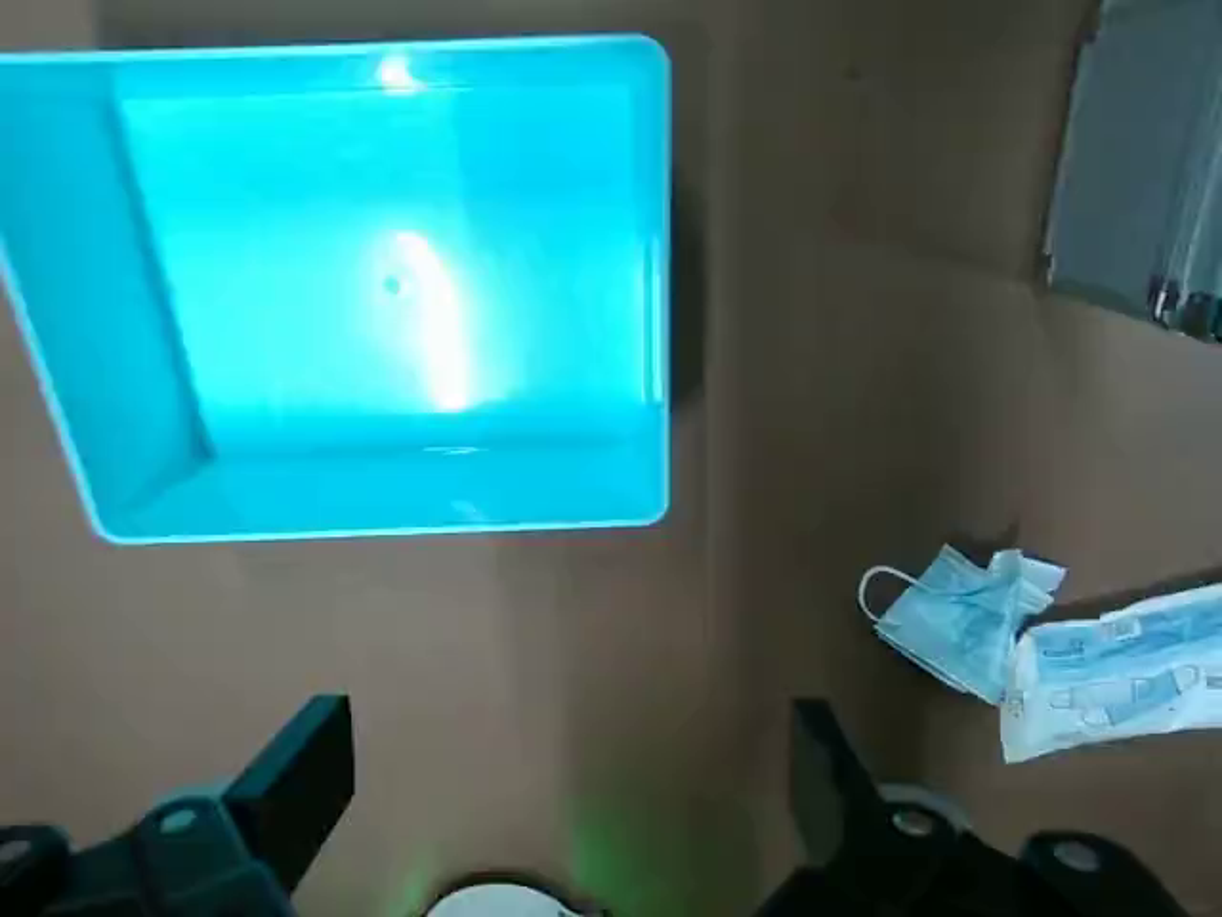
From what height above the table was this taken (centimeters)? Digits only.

47.1

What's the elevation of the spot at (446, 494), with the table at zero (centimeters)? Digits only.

6.5

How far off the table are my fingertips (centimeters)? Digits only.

34.8

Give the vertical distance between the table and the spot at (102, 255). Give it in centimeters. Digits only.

3.7

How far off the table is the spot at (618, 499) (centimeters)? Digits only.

8.0

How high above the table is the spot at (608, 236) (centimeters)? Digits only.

0.0

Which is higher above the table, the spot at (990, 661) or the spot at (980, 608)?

spot at (990, 661)

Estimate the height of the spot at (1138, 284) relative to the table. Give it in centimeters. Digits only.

10.1

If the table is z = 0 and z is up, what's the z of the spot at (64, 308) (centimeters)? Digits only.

7.5

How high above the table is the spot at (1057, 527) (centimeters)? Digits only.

0.0

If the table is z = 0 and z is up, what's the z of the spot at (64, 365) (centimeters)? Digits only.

8.7

